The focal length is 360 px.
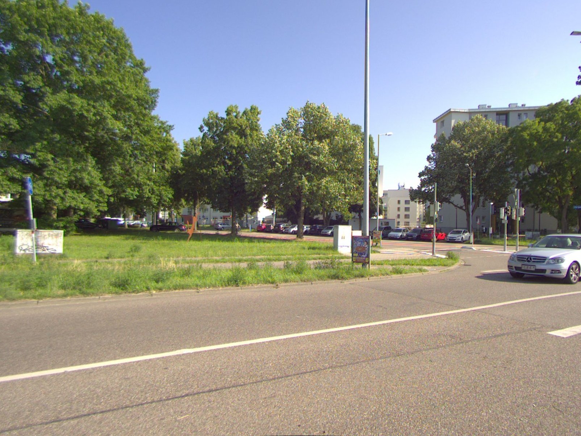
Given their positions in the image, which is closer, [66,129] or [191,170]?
[66,129]

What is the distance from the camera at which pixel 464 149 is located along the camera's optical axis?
163ft

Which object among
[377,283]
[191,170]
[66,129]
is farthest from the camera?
[191,170]

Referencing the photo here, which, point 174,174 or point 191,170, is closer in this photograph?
point 191,170

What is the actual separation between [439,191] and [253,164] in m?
41.8

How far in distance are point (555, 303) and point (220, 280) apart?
23.6 feet

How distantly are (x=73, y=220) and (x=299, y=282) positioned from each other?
39.4 metres

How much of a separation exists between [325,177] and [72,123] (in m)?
25.9

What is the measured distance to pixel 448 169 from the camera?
52204 mm

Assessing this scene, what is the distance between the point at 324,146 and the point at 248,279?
19.7m

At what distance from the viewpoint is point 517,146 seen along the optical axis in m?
43.1

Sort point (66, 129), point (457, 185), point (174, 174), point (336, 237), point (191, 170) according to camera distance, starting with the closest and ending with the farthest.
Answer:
point (336, 237)
point (66, 129)
point (191, 170)
point (174, 174)
point (457, 185)

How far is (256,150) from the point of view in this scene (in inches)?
1100

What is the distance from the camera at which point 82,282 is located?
7.78m

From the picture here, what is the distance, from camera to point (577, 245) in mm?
10945

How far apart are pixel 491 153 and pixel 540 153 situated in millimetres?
5934

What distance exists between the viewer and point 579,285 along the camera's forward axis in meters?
9.19

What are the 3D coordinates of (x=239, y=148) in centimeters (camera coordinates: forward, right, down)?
(3789, -536, -706)

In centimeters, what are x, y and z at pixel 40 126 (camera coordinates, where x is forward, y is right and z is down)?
(2865, -1947, -686)

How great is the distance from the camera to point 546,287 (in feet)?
28.5

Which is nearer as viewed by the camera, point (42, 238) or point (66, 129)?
point (42, 238)

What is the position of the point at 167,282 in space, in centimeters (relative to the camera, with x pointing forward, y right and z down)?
(824, -279, 141)

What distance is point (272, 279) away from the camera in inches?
369
